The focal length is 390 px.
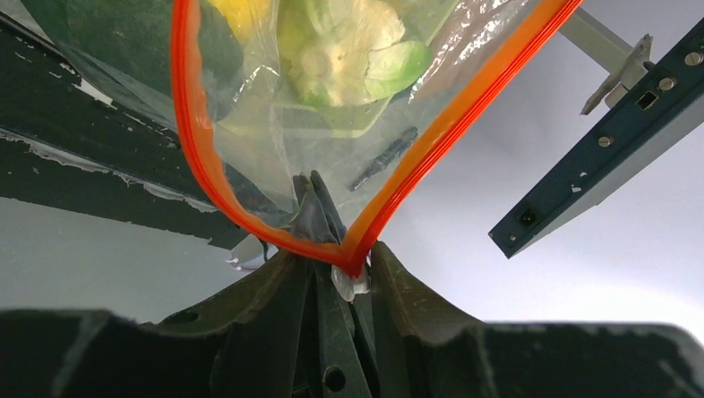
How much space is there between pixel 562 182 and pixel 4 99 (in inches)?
19.37

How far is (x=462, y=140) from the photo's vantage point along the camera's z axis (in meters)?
0.902

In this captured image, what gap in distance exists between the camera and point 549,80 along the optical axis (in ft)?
2.906

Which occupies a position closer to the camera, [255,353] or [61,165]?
[255,353]

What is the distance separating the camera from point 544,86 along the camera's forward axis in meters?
0.887

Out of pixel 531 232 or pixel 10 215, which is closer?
pixel 10 215

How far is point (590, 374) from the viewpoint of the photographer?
31mm

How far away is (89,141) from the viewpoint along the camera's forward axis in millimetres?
315

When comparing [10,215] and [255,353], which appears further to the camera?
[10,215]

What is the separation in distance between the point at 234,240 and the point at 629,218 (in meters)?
0.768

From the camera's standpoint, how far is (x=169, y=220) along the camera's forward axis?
17.84 inches

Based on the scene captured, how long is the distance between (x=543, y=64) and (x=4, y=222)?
0.996m

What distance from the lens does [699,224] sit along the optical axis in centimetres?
74.3

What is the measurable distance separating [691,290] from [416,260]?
20.54 inches

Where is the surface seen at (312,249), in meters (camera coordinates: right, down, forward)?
(-0.014, 0.018, 0.136)

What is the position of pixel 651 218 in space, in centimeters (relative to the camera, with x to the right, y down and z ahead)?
(60.4, 4.0, 76.7)

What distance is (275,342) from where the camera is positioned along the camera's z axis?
8.7cm
